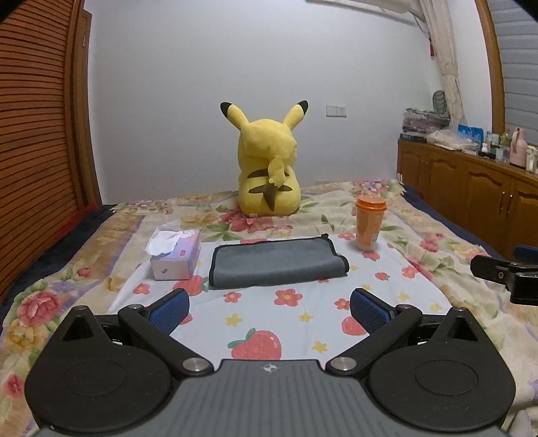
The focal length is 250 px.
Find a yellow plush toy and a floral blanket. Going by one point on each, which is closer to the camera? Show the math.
Yellow plush toy: at (269, 161), depth ≈ 84.6 cm
Floral blanket: at (434, 255), depth ≈ 61.7 cm
Depths: 61.7 < 84.6
Closer: floral blanket
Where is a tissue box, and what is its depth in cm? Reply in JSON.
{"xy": [175, 254], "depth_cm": 51.8}
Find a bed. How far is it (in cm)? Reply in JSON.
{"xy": [101, 235], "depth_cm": 71.7}
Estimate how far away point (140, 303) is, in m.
0.44
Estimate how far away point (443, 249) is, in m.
0.65
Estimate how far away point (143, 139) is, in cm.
163.8
